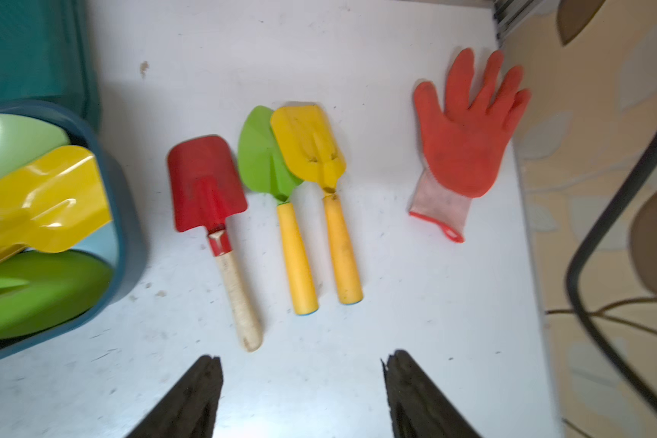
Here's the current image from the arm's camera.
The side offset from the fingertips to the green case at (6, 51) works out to 9.4 in left.
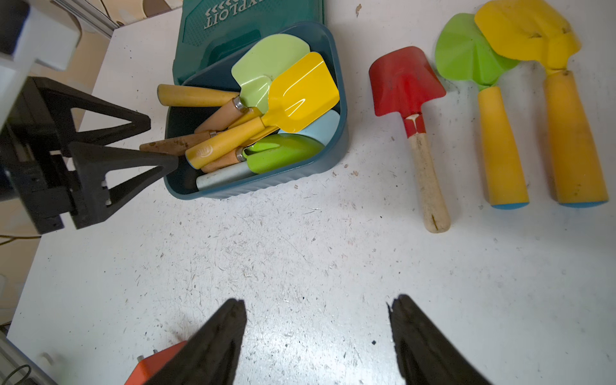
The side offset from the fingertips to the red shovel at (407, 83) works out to 3.8 in right.
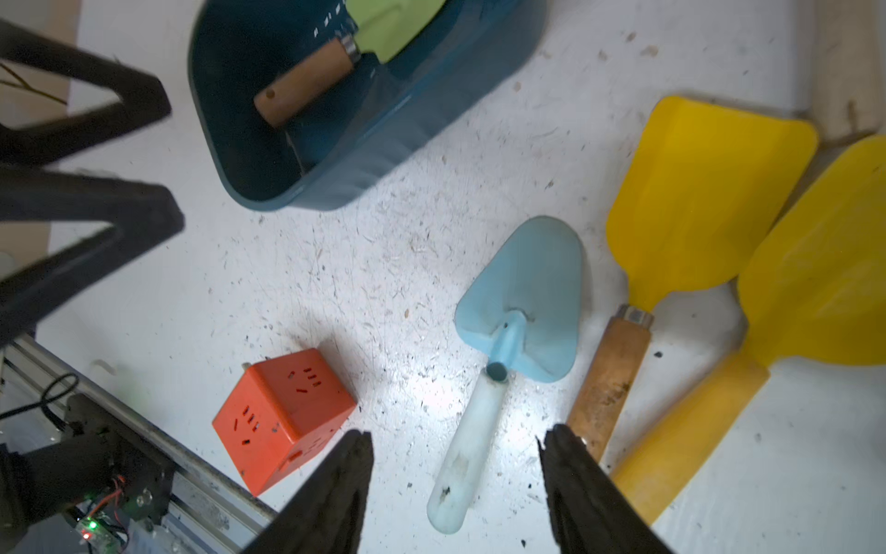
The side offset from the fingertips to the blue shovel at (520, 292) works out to 1.6 in right.
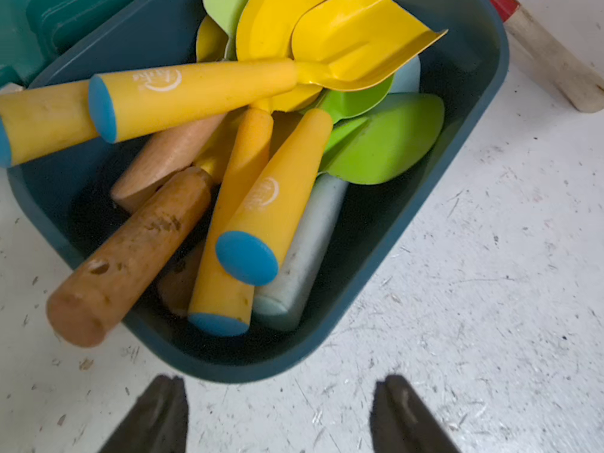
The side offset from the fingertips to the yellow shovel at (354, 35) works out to 1.8 in right.
